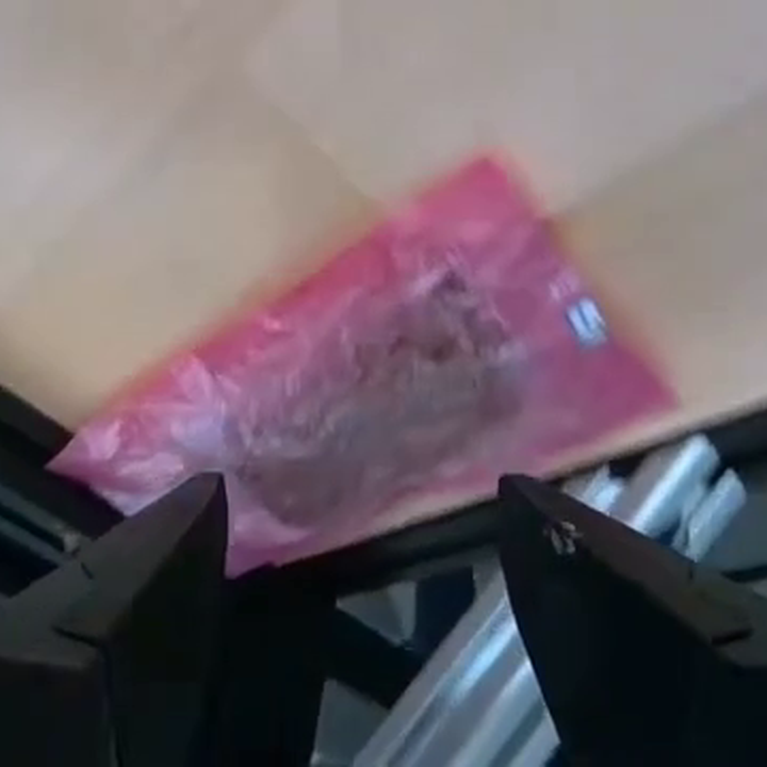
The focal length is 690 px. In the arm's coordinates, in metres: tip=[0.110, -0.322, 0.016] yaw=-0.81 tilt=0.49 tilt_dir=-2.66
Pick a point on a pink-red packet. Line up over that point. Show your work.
Pink-red packet: pixel (433, 365)
Going straight down, the gripper lands at: (384, 376)
Error right in the picture ≈ 0.009 m
Error up in the picture ≈ 0.005 m
Picture right, in the arm's axes = (cos(yaw), sin(yaw)) = (cos(-0.81), sin(-0.81)) = (0.689, -0.724)
Picture up, in the arm's axes = (-sin(yaw), cos(yaw)) = (0.724, 0.689)
Move = error right * picture right + error up * picture up = 0.009 * (0.689, -0.724) + 0.005 * (0.724, 0.689) = (0.010, -0.003) m
Goal = tip + move = (0.110, -0.322) + (0.010, -0.003) = (0.120, -0.325) m
Length of the move = sqrt(0.010^2 + (-0.003)^2) = 0.010 m
Lined up before the move (within 0.02 m)? 0.010 < 0.02, so yes
